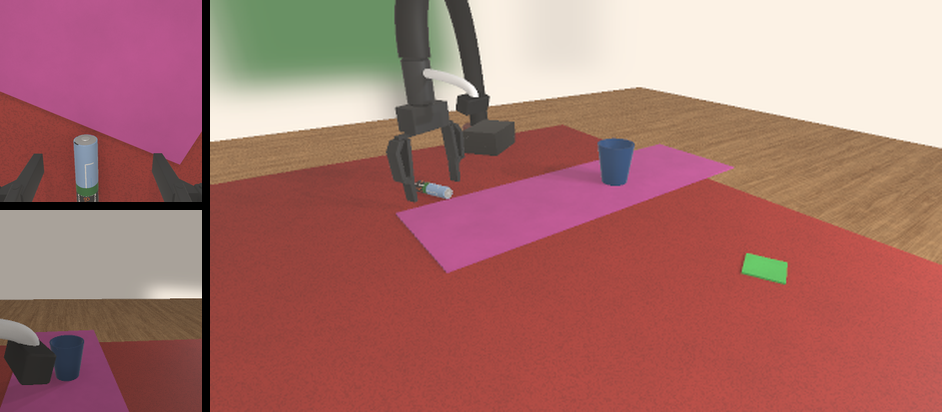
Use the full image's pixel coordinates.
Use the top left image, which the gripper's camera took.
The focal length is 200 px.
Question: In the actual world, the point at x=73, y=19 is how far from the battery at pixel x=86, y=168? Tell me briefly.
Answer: The 3D distance between the point at x=73, y=19 and the battery at pixel x=86, y=168 comes to 12.1 cm.

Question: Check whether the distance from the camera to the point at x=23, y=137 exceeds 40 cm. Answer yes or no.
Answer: No

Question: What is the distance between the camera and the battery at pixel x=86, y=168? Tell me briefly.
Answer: The camera is separated from the battery at pixel x=86, y=168 by 16.8 cm.

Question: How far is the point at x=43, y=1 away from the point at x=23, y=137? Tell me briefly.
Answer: The Euclidean distance from the point at x=43, y=1 to the point at x=23, y=137 measures 11.7 cm.

